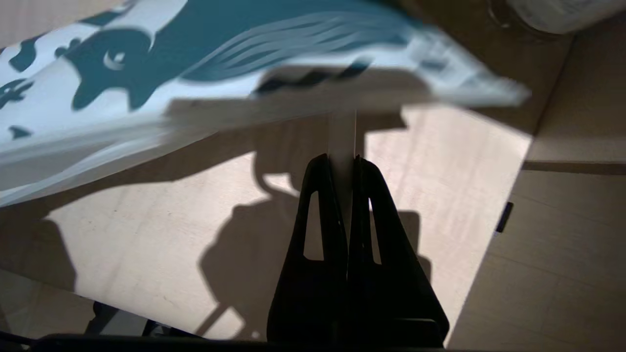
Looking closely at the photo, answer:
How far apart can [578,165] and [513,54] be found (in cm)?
7.6

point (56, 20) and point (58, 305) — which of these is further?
point (58, 305)

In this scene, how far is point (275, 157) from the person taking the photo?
0.19 metres

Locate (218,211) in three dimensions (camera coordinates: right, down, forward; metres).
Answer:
(-0.058, 0.021, 0.190)

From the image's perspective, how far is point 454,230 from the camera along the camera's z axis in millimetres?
196

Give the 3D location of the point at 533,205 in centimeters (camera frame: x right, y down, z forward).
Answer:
(66.0, 8.6, 94.7)

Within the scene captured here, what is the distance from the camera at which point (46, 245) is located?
0.19 m

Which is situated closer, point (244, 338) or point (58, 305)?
point (244, 338)

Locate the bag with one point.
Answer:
(147, 73)

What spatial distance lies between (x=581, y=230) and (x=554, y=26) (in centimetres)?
107.4

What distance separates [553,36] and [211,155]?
20.5cm

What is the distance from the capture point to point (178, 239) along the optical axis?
0.19 metres

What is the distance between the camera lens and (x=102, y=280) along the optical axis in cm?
19.1

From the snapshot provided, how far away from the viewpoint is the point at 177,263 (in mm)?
192

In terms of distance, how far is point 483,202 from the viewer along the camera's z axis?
0.20 metres

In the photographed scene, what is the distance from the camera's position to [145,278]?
19.2 centimetres

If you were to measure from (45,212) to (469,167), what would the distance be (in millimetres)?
259
